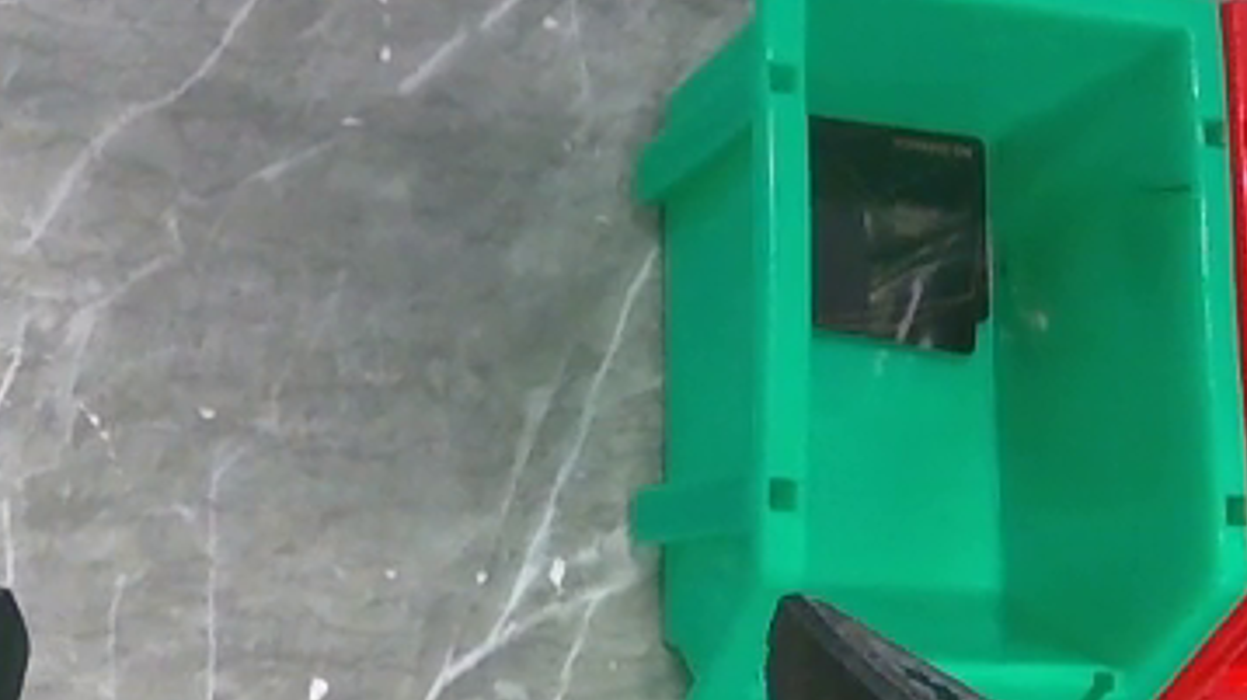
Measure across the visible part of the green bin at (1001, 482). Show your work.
Actual size ≈ 13.0 cm
Edges: (667, 343), (1234, 332)
Size in pixels = sqrt((1234 - 667)^2 + (343 - 332)^2) = 567 px
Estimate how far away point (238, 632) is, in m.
0.327
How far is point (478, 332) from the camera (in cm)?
35.0
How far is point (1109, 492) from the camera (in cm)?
33.6
